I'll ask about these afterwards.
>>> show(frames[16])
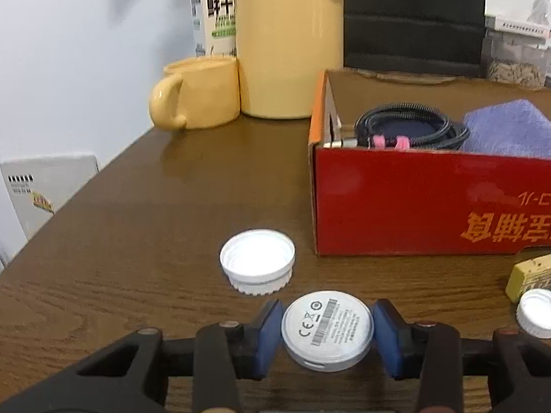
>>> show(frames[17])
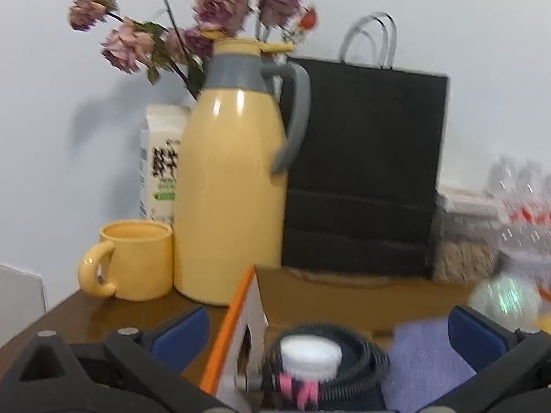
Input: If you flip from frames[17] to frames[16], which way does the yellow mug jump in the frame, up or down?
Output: up
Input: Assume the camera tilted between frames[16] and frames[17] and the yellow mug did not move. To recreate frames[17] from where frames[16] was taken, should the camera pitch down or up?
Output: up
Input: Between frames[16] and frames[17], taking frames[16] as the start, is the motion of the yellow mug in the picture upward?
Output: no
